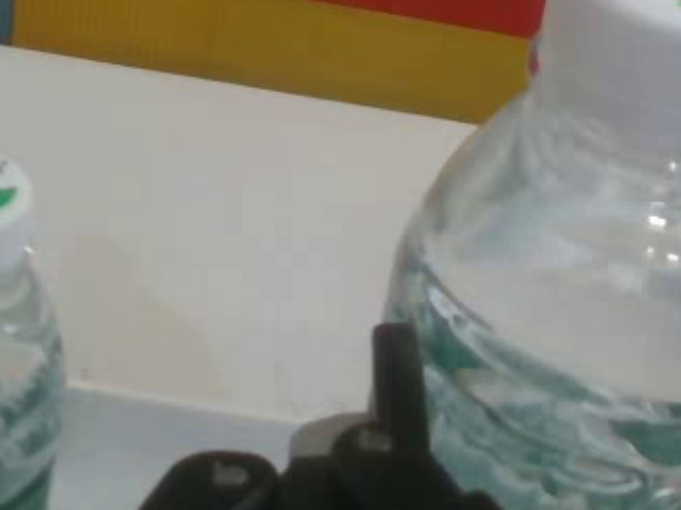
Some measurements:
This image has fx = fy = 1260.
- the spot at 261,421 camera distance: 41.7 cm.
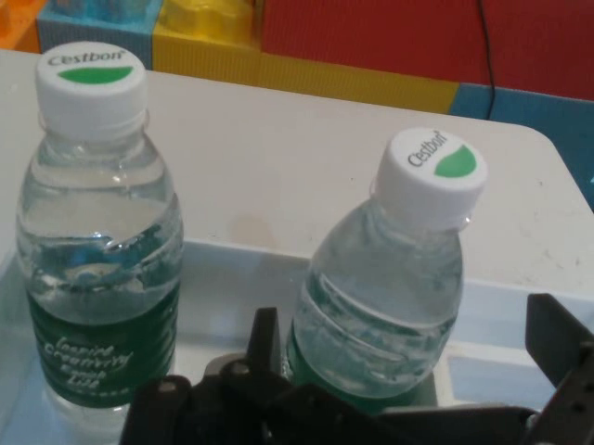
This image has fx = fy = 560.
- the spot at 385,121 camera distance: 54.4 cm.
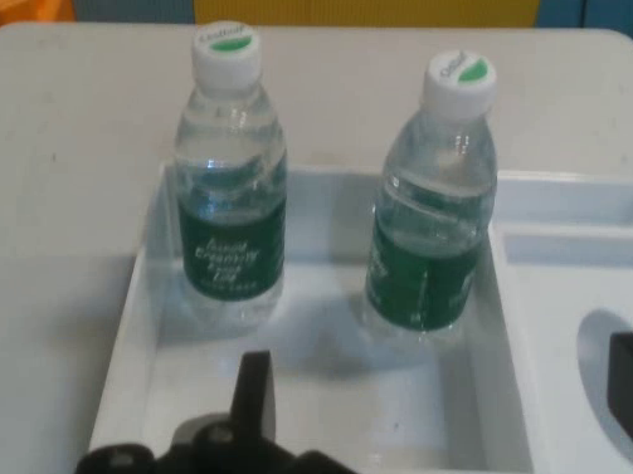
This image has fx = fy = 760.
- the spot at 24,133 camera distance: 59.2 cm.
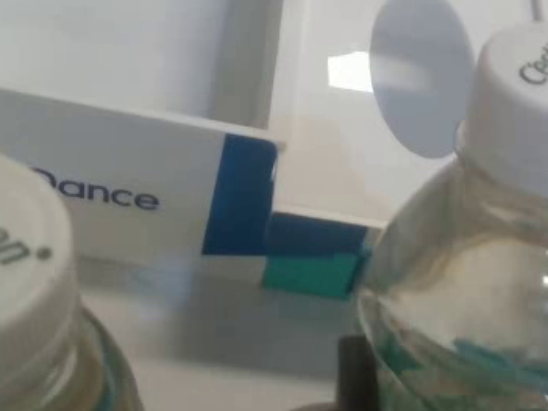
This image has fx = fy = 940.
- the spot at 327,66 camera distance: 32.6 cm.
